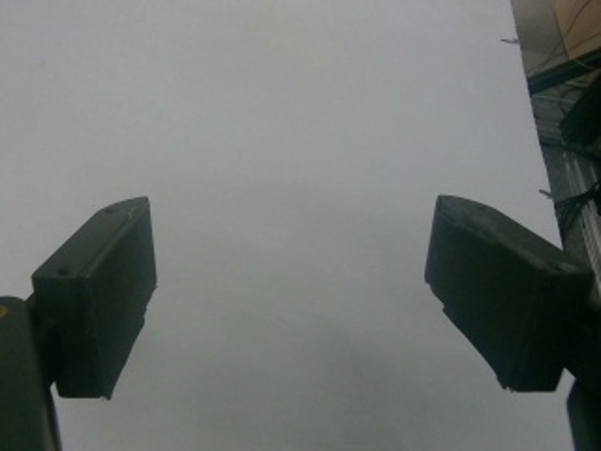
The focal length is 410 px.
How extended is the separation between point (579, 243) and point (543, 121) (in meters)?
0.453

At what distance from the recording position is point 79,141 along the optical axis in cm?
16.4

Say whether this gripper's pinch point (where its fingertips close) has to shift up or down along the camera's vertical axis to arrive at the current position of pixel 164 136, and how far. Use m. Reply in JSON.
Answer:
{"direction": "up", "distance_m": 0.045}

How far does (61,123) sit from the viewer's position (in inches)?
6.65

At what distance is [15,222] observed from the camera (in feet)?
0.449

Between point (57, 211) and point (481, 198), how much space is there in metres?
0.166

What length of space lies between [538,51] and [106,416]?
181.6cm

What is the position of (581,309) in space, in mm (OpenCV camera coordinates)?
(47, 14, 74)

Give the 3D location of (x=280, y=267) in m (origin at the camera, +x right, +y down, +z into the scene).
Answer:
(-0.007, 0.015, 0.141)

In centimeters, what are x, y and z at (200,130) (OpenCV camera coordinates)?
(-4.5, -4.2, 17.7)

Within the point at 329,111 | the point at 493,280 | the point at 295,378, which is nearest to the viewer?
the point at 493,280

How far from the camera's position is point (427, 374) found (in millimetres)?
126

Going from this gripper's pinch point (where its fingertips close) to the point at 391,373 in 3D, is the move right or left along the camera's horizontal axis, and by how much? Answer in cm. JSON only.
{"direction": "right", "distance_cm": 2.9}

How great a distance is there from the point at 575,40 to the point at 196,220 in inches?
66.29

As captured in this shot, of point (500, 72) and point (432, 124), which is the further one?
point (500, 72)

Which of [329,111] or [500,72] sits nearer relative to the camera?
[329,111]

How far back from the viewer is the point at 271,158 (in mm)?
172

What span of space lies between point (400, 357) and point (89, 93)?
174 mm

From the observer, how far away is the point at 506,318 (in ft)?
0.264

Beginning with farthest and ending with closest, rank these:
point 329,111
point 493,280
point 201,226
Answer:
1. point 329,111
2. point 201,226
3. point 493,280

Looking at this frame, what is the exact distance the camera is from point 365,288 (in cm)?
14.1

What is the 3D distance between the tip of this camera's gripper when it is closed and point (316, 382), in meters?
0.041

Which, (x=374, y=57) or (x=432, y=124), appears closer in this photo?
(x=432, y=124)

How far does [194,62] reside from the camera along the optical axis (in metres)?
0.206

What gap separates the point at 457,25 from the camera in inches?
10.10

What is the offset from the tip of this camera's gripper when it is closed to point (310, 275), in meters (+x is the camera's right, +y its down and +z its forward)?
(0.005, 0.011, 0.028)

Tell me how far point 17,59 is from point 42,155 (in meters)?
0.075
